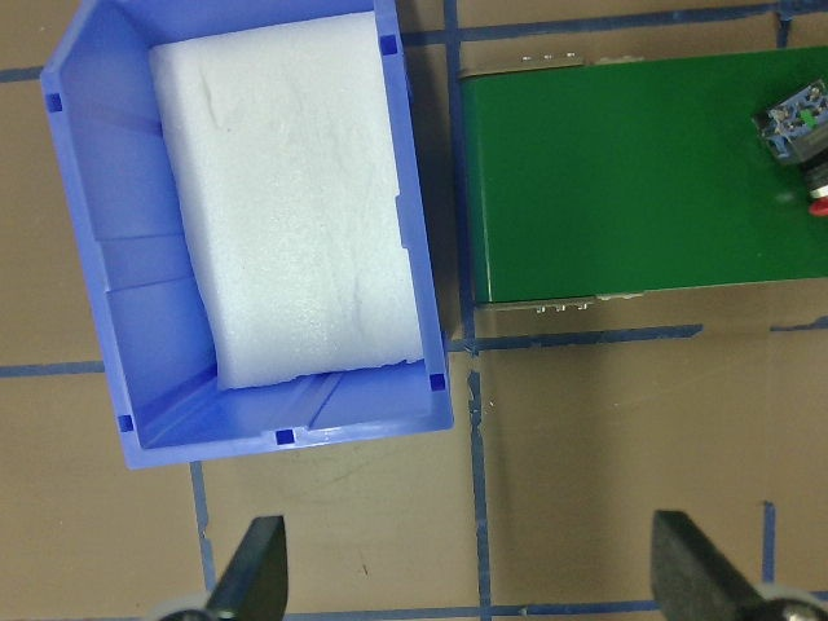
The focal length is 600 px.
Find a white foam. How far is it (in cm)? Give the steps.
Position in the image: (274, 113)
Endpoints: (260, 29), (316, 373)
Size in pixels = sqrt((316 - 260)^2 + (373 - 29)^2) = 349 px
Physical size ≈ 25.3 cm
Distance from the camera = focal length * physical size / size in pixels = 600 * 25.3 / 349 = 43.5 cm
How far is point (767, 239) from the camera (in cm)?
39.5
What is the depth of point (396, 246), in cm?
44.4
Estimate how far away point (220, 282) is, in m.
0.452
